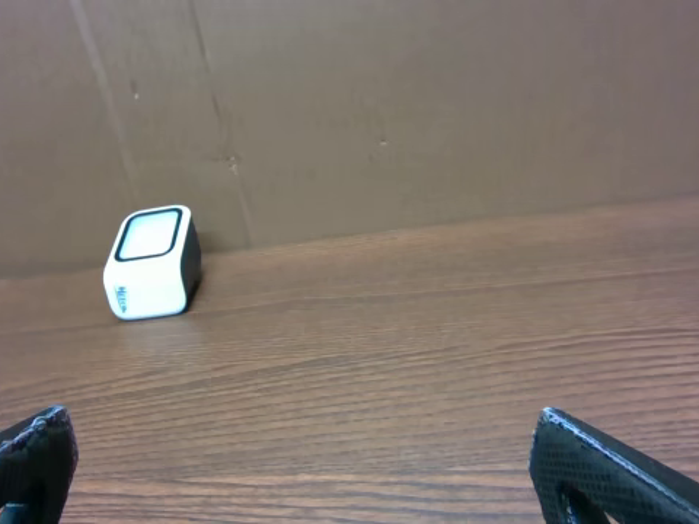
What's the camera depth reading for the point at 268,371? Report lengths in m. ~0.404 m
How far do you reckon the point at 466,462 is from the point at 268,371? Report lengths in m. ~0.177 m
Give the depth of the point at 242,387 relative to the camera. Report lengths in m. ~0.390 m
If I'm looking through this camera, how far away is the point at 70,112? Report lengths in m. ~0.575 m
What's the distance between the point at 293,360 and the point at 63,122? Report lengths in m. ~0.455 m
